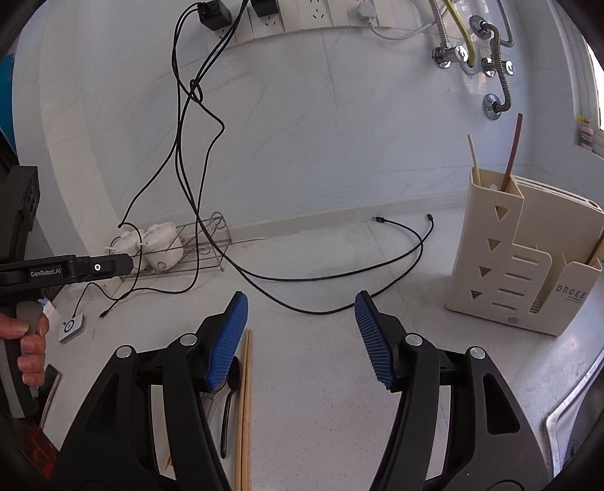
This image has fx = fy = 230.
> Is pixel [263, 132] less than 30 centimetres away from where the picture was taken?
no
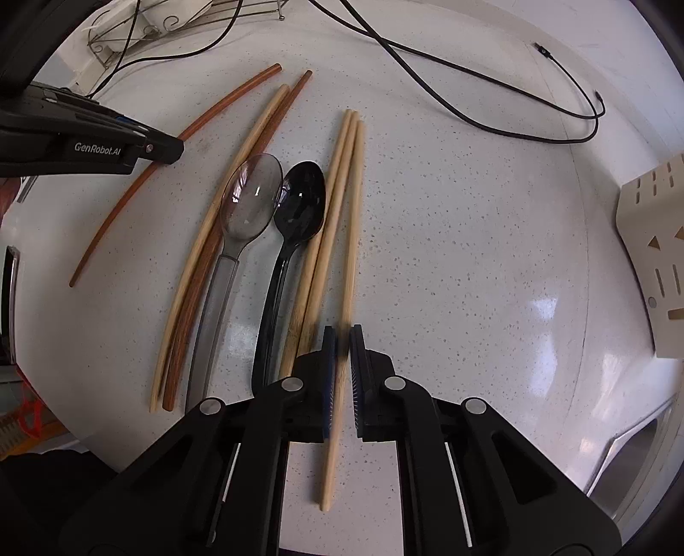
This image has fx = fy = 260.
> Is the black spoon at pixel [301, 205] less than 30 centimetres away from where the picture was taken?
yes
